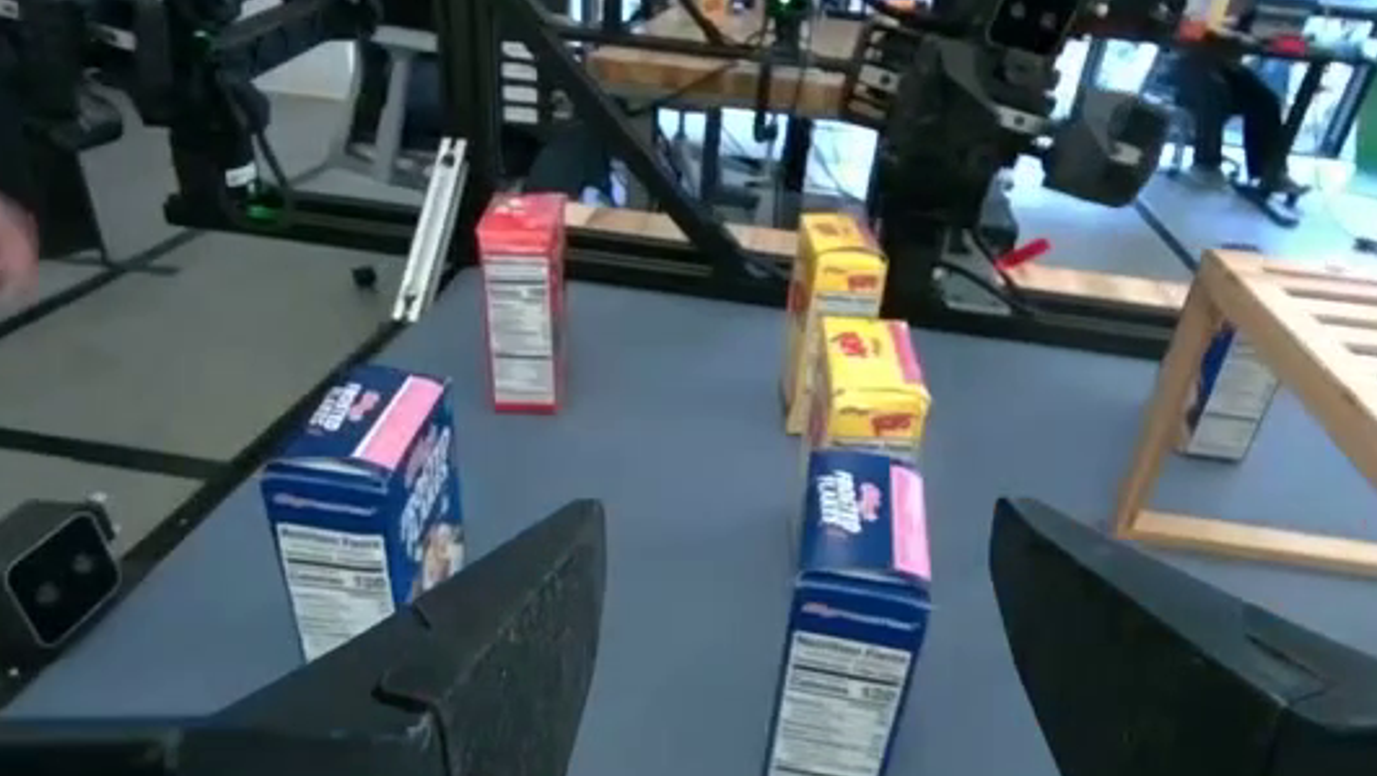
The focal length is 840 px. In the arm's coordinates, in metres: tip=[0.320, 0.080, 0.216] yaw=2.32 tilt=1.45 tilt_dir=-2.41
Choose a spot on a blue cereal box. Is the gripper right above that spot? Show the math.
Blue cereal box: pixel (361, 486)
Where the gripper would land: below the image
Gap right in the image: about -0.126 m
Gap up in the image: about 0.140 m
Image right, in the arm's axes = (cos(yaw), sin(yaw)) = (cos(2.32), sin(2.32)) = (-0.681, 0.732)
Image up, in the arm's axes = (-sin(yaw), cos(yaw)) = (-0.732, -0.681)
Move = gap right * image right + gap up * image up = -0.126 * (-0.681, 0.732) + 0.140 * (-0.732, -0.681) = (-0.017, -0.188) m
New position = tip + move = (0.320, 0.080) + (-0.017, -0.188) = (0.303, -0.108) m
Length of the move = sqrt((-0.017)^2 + (-0.188)^2) = 0.189 m
Lined up (within 0.02 m)? 0.189 >= 0.02, so no
